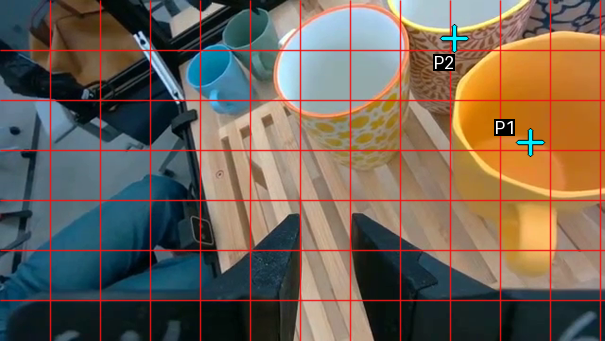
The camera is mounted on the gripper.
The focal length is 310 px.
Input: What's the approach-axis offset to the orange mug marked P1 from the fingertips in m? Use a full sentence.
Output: Counting only the direction the gripper points, the orange mug marked P1 is ahead of the jaw tips by 0.113 metres.
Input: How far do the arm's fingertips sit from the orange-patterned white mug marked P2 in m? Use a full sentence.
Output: The orange-patterned white mug marked P2 is located 0.134 metres from the end effector's fingertips.
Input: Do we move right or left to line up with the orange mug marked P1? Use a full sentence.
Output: To grasp the orange mug marked P1, the jaws have to slide right.
